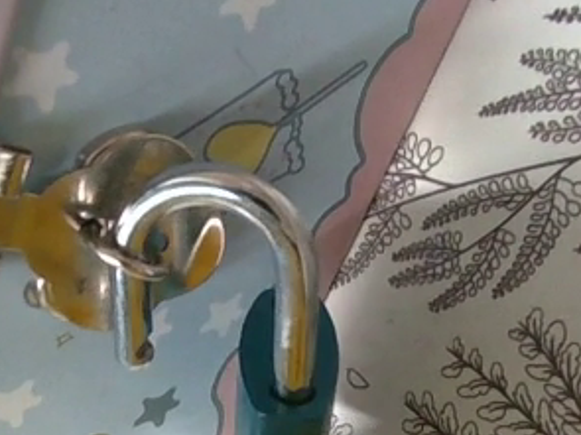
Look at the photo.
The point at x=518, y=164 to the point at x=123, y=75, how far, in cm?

5.0 cm

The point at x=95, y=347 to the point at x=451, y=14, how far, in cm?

6.2 cm

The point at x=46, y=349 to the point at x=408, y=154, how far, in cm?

5.5 cm

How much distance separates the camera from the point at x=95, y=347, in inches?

3.5 in

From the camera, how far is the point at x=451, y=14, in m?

0.103 m

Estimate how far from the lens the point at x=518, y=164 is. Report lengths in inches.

3.8 in

